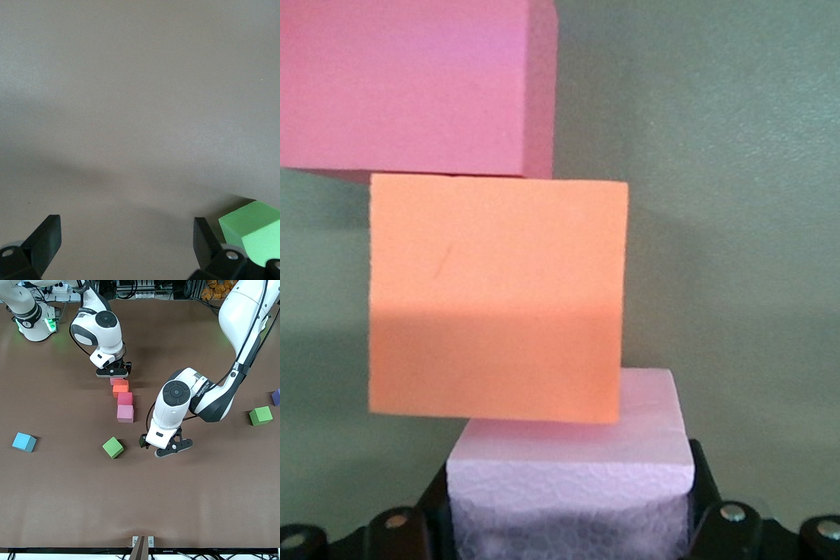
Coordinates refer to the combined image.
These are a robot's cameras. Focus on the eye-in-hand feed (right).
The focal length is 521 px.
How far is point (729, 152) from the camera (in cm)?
18.2
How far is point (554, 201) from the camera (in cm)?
12.4
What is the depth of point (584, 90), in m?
0.181
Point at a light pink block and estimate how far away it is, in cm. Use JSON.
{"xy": [571, 492], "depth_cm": 12.3}
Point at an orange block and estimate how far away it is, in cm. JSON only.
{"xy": [497, 294], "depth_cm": 12.5}
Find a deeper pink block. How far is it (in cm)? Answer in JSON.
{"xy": [410, 60], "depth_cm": 12.1}
